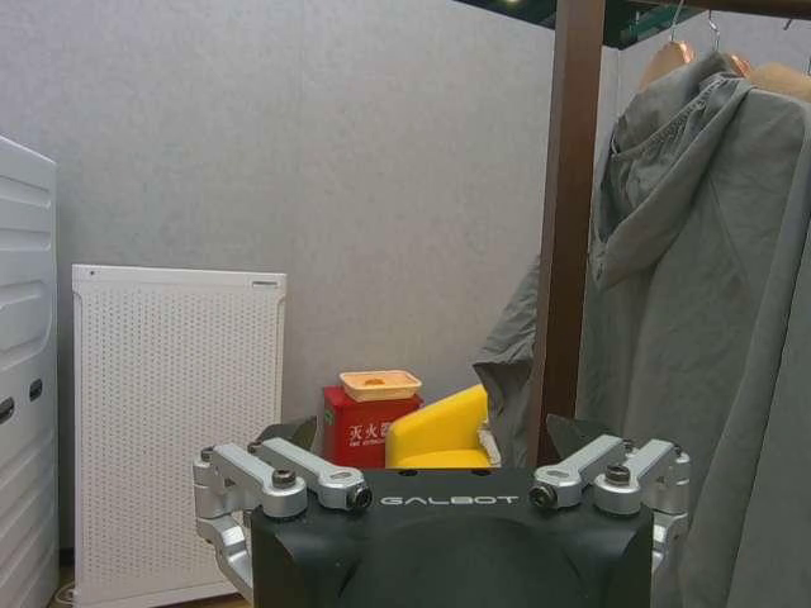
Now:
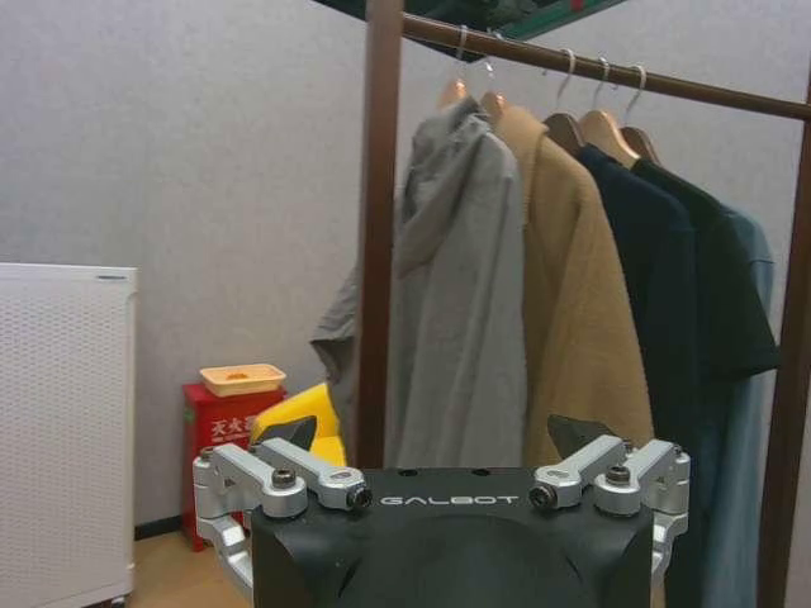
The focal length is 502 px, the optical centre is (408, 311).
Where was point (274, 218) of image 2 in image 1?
[413, 223]
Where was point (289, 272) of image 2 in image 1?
[426, 278]
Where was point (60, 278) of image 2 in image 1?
[223, 283]
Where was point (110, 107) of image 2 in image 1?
[266, 121]
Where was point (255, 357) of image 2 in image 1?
[394, 363]
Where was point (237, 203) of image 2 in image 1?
[378, 209]
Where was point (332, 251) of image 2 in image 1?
[470, 256]
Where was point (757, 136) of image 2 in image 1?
out of view
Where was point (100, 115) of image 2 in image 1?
[257, 130]
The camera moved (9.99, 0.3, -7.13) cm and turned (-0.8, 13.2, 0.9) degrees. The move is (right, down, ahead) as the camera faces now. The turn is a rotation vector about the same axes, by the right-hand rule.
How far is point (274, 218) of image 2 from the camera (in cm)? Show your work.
In image 1: (413, 223)
Lens distortion: small
Without the rotation = (413, 223) rotated by (0.8, -13.2, -0.9) degrees = (294, 214)
Shift in x = 294 - 274 = 20 px
Pixels from centre = 294 - 408 = -114 px
Depth = (focal length * move right - pixels from centre * move ahead) / shift = (502 * 9.99 - (-114) * (-7.13)) / 20 = (5014.98 - 812.82) / 20 = 4202.16 / 20 = 210.1 cm
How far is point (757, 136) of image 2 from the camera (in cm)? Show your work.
In image 1: out of view, so can't triangulate
Estimated depth ~ 148.8 cm
